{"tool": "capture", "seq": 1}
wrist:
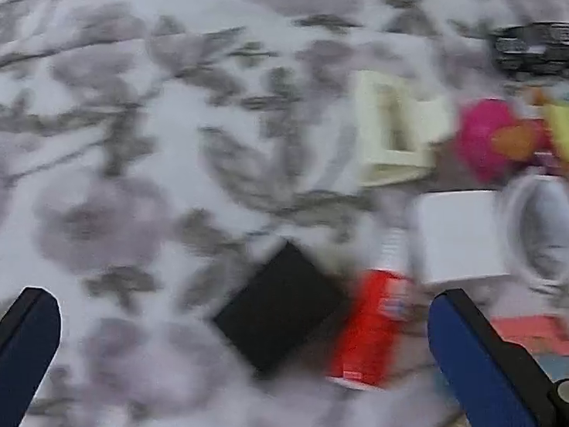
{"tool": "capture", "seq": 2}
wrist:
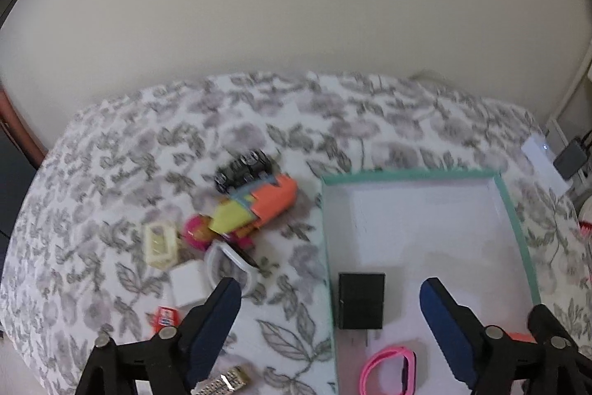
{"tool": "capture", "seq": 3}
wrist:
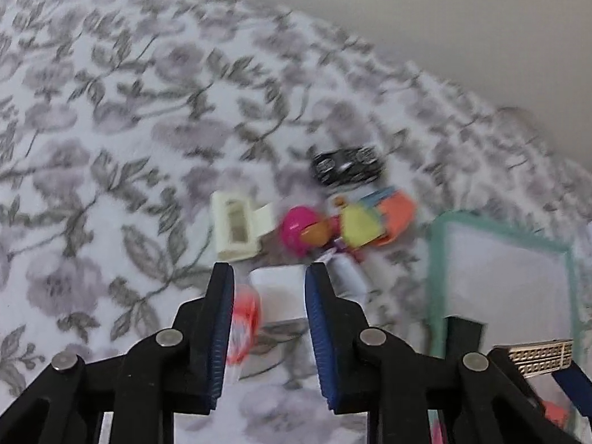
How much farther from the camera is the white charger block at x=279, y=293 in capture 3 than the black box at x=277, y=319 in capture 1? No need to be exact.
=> 6 centimetres
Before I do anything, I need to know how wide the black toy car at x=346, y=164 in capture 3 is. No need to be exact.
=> around 4 centimetres
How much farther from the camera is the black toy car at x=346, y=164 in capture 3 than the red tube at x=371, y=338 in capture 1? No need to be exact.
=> 13 centimetres
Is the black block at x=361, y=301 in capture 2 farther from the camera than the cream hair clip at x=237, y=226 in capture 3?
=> no
